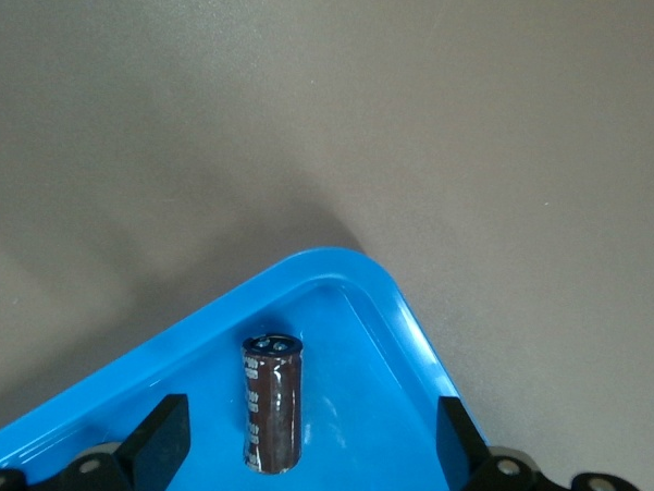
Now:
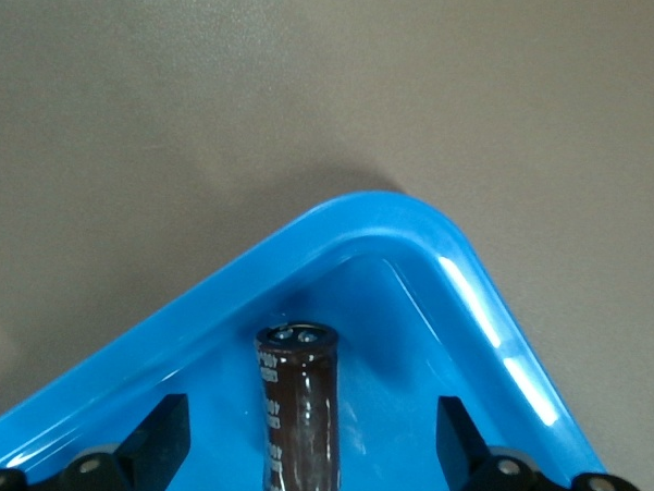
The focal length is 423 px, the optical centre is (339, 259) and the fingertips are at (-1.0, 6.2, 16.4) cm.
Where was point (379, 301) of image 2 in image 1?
[336, 320]
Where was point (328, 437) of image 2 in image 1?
[292, 419]
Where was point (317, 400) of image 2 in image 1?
[286, 392]
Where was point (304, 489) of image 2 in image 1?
[274, 456]
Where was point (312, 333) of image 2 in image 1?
[284, 343]
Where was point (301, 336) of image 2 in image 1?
[276, 346]
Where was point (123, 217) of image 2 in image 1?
[142, 251]
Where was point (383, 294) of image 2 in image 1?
[340, 316]
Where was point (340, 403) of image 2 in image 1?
[302, 394]
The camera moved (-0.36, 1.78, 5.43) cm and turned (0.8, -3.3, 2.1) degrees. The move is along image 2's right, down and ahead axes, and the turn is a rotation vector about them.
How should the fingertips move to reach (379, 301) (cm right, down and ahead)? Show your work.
Match in image 1: (336, 320)
Lens distortion: small
Corrected for the turn = (336, 320) rotated by (-0.8, 3.3, -2.1) degrees = (363, 326)
Shift in y = 326 - 301 = 25 px
Pixels from centre = 326 - 259 = 67 px
Depth = (focal length * move down - pixels from centre * move ahead) / shift = (423 * 1.78 - 67 * 5.43) / 25 = (752.94 - 363.81) / 25 = 389.13 / 25 = 15.6 cm
Right of the camera = (x - centre x) * depth / focal length = (379 - 339) * 15.6 / 423 = 1.5 cm
Down from the camera = (y - centre y) * depth / focal length = (301 - 259) * 15.6 / 423 = 1.5 cm
From the fingertips = (right, down, depth) - fingertips = (1.5, 1.5, 15.6) - (-1.0, 6.2, 16.4) = (2.5, -4.7, -0.8) cm
Between the fingers? no
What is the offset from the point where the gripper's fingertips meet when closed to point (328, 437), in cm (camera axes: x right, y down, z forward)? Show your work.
Match in image 1: (292, 419)
Lens distortion: small
Corrected for the turn = (292, 419) rotated by (-0.8, 3.3, -2.1) degrees = (322, 426)
Shift in y = 426 - 437 = -11 px
Pixels from centre = 426 - 259 = 167 px
Depth = (focal length * move down - pixels from centre * move ahead) / shift = (423 * 1.78 - 167 * 5.43) / (-11) = (752.94 - 906.81) / (-11) = -153.87 / (-11) = 14.0 cm
Right of the camera = (x - centre x) * depth / focal length = (328 - 339) * 14.0 / 423 = -0.4 cm
Down from the camera = (y - centre y) * depth / focal length = (437 - 259) * 14.0 / 423 = 5.9 cm
From the fingertips = (right, down, depth) - fingertips = (-0.4, 5.9, 14.0) - (-1.0, 6.2, 16.4) = (0.6, -0.3, -2.4) cm
Between the fingers? yes
